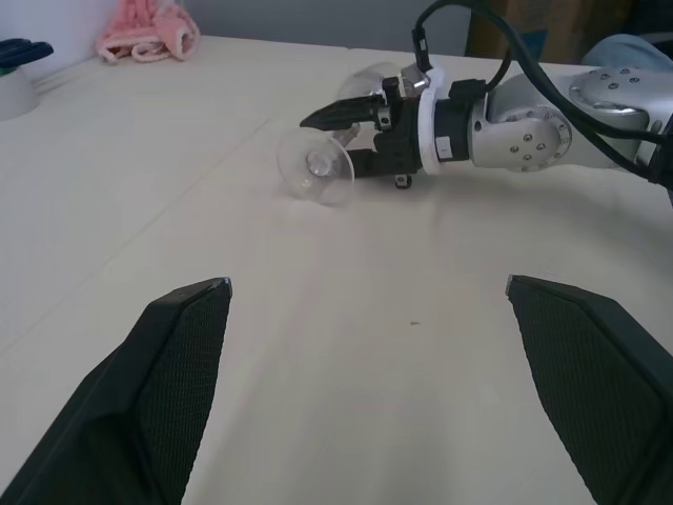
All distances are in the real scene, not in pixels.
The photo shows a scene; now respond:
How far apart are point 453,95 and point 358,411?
8.72 inches

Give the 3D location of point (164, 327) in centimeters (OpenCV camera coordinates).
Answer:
(-3.0, 1.2, 7.1)

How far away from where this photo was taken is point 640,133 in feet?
0.795

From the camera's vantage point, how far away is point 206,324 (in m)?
0.086

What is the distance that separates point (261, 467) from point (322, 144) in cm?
22.8

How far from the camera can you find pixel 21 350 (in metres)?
0.250

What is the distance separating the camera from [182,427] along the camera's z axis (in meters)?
0.072

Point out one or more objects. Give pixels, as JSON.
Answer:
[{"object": "wine glass", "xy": [315, 169]}]

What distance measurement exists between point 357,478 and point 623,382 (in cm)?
15.5

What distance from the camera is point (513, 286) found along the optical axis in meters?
0.101

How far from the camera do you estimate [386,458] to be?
0.197m

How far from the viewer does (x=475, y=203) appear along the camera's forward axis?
1.112ft

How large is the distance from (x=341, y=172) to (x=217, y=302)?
0.256 meters

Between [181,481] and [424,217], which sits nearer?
[181,481]

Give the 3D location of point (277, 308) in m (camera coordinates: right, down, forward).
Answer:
(-0.039, 0.034, 0.268)

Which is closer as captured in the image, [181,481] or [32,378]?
[181,481]

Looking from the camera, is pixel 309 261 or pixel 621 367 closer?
pixel 621 367

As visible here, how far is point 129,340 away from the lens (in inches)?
2.72
